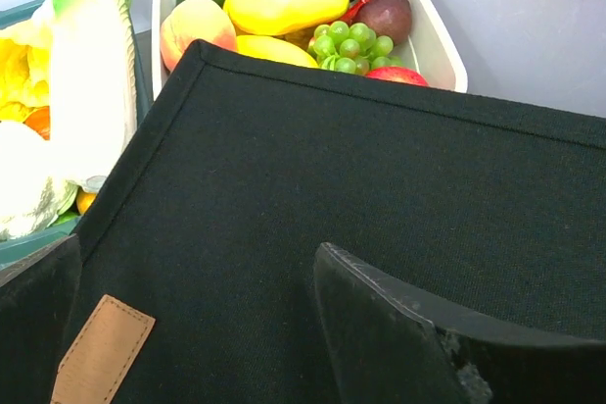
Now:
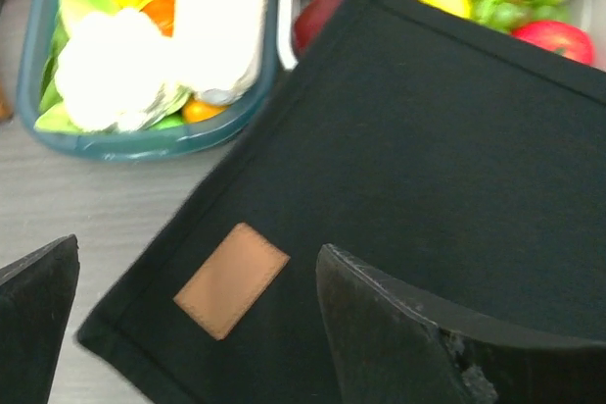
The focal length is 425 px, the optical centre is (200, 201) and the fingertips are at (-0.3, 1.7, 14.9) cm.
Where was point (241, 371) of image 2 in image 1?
out of view
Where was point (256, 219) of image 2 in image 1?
[119, 287]
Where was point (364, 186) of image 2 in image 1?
[223, 229]
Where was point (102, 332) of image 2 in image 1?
out of view
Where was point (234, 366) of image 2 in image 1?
out of view
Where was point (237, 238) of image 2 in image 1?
[102, 313]
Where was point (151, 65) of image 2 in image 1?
[33, 167]
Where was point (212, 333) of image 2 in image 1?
out of view
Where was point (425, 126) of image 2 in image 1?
[271, 160]
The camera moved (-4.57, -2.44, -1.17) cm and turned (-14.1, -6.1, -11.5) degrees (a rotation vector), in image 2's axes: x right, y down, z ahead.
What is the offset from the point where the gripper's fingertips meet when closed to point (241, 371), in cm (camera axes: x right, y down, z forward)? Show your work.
Match in image 1: out of view, so can't triangulate
Depth by eye ~ 19.0 cm
Right of the camera = (x - centre x) * depth / focal length = (241 - 200) * 19.0 / 425 = 1.8 cm
Down from the camera = (y - centre y) * depth / focal length = (371 - 201) * 19.0 / 425 = 7.6 cm
From the fingertips = (right, down, depth) - fingertips = (1.8, 7.6, 19.0) - (-0.3, 1.7, 14.9) = (2.1, 5.9, 4.1) cm
Between the fingers? no
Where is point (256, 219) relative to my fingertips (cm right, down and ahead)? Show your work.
Match in image 1: (119, 287)
Lens distortion: small
Corrected for the turn = (119, 287) rotated by (14.1, 6.1, 11.5) degrees = (161, 169)
Disparity in x = 161 - 256 = -95 px
Pixels from centre = 161 - 200 = -39 px
Depth = (focal length * move right - pixels from centre * move ahead) / disparity = (425 * (-4.57) - (-39) * (-1.17)) / (-95) = (-1942.25 - 45.63) / (-95) = -1987.88 / (-95) = 20.9 cm
Right of the camera = (x - centre x) * depth / focal length = (256 - 200) * 20.9 / 425 = 2.8 cm
Down from the camera = (y - centre y) * depth / focal length = (219 - 201) * 20.9 / 425 = 0.9 cm
From the fingertips = (right, down, depth) - fingertips = (2.8, 0.9, 20.9) - (-0.3, 1.7, 14.9) = (3.1, -0.8, 6.0) cm
Between the fingers? no
